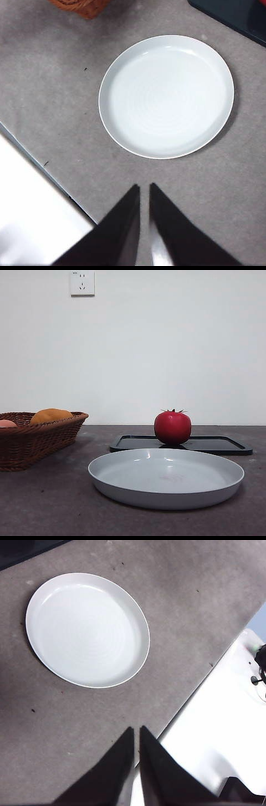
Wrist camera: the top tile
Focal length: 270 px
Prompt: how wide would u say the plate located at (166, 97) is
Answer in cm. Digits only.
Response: 18.5

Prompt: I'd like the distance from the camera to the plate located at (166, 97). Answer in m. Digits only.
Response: 0.380

